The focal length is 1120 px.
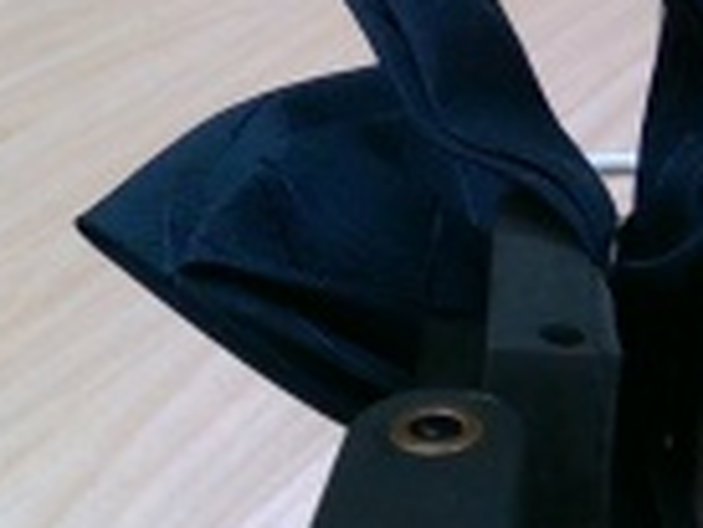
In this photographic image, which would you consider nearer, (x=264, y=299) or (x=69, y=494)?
(x=264, y=299)

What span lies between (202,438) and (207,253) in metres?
0.180

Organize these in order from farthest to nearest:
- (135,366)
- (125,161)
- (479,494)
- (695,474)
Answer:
(125,161), (135,366), (695,474), (479,494)

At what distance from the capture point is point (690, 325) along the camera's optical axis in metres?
0.097

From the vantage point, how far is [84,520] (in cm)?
28.7

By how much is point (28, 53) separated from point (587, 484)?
36.0 cm

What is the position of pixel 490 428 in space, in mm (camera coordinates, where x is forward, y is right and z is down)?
(76, 10, 11)

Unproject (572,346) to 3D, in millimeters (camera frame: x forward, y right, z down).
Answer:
(82, 17, 6)

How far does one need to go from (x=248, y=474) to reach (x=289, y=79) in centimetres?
14.9

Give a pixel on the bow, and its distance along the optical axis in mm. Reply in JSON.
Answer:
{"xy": [295, 243], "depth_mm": 126}

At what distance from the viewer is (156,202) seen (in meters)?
0.134

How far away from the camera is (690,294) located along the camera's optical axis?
97 millimetres

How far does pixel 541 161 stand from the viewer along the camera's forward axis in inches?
4.27

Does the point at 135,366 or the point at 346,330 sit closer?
the point at 346,330

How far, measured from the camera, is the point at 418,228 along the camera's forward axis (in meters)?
0.124

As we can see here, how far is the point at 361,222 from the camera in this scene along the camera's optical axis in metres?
0.126

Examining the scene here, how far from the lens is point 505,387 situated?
0.272ft

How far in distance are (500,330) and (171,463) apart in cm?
22.0
